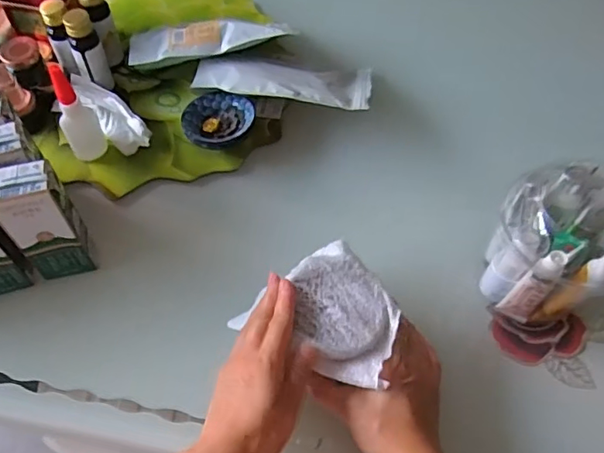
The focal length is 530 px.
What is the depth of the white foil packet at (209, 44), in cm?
61.6
